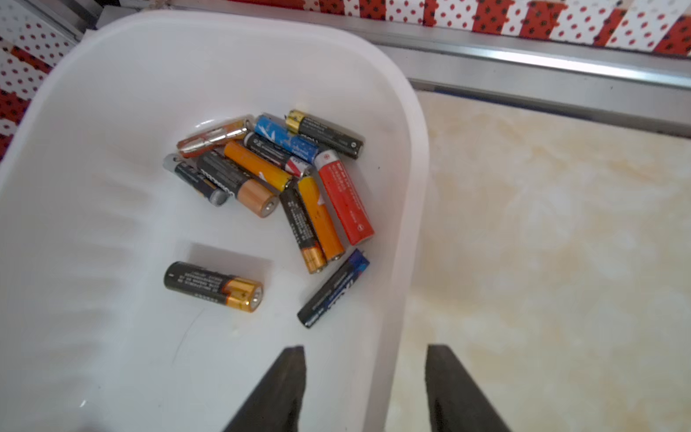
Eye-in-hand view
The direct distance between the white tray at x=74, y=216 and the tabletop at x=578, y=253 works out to 9.8 inches.
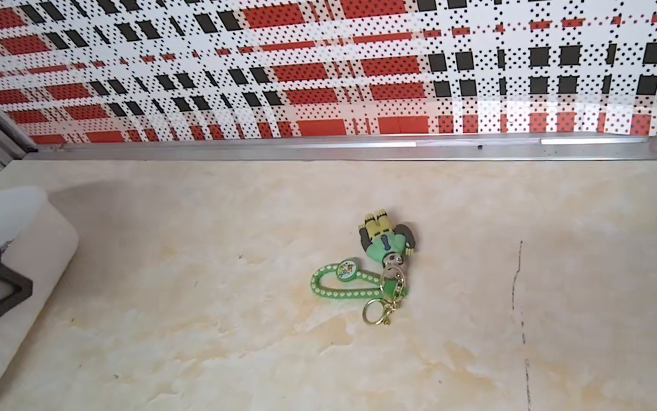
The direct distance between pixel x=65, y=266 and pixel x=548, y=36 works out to 22.6 inches.
